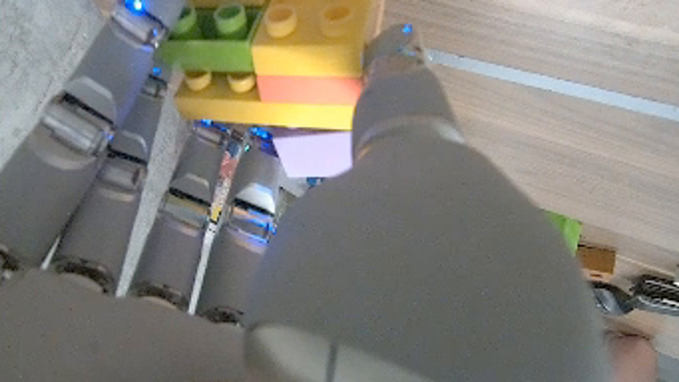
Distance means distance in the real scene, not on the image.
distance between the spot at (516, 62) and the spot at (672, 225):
33 centimetres
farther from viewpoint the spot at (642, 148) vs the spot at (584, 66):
The spot at (642, 148)
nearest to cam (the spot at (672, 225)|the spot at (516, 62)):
The spot at (516, 62)
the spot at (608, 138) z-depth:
51 centimetres
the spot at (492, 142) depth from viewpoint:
58 centimetres
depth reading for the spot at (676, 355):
137 centimetres
